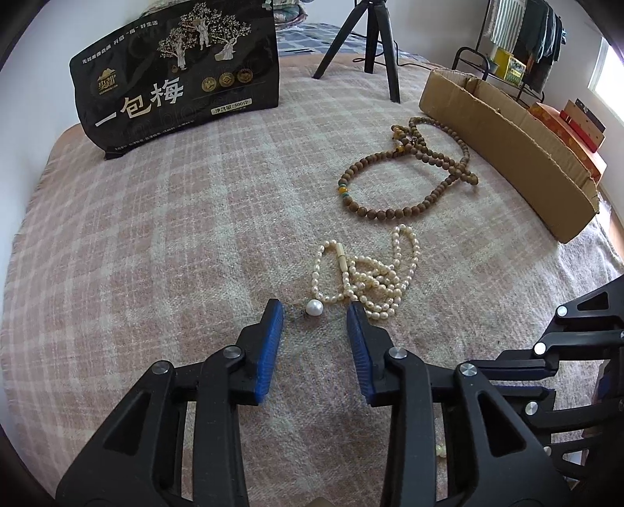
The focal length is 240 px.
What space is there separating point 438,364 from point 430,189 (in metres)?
0.134

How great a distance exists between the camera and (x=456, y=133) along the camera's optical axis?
0.741 ft

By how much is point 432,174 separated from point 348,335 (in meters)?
0.163

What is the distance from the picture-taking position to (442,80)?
0.656 ft

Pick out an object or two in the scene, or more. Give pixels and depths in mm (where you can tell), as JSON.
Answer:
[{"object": "brown wooden bead necklace", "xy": [410, 176]}, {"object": "black snack bag", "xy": [179, 78], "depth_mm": 178}, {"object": "long cardboard box", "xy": [507, 148], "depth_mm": 175}, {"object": "black tripod", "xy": [371, 39]}, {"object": "single large pearl", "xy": [314, 307], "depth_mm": 123}]

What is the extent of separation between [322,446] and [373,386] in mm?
60

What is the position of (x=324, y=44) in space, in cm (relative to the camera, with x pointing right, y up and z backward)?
(3.7, 63.9, -56.4)

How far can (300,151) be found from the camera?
19.6cm

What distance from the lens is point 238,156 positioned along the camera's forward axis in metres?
0.190

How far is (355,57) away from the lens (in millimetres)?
398

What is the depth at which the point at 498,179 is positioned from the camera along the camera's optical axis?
0.644 ft

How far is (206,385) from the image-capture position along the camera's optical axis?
5.9cm

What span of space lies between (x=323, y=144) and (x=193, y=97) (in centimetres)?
15.3

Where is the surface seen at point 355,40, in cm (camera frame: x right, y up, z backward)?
(16.1, 77.8, -65.5)

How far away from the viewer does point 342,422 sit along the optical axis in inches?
3.76

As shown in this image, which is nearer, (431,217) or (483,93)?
(431,217)

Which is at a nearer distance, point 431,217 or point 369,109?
point 431,217

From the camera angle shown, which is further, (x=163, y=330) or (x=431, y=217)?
(x=431, y=217)
